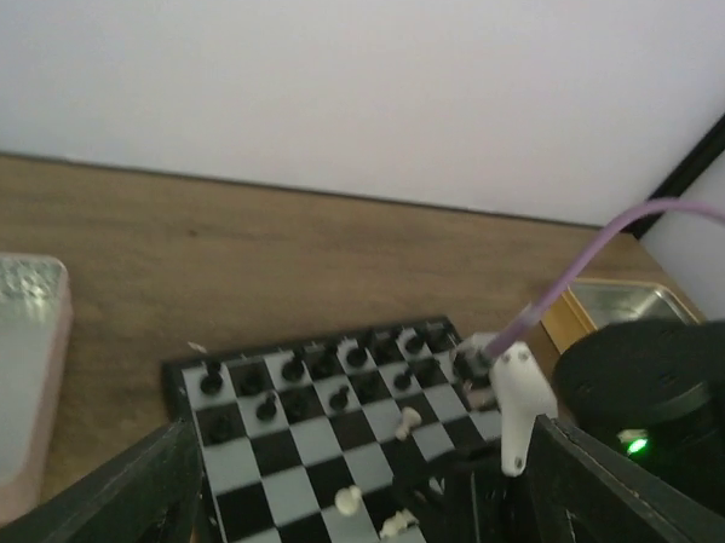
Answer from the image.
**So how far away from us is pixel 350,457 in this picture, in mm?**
352 mm

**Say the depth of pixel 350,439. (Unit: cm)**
36.2 cm

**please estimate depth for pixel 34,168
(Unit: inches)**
19.0 in

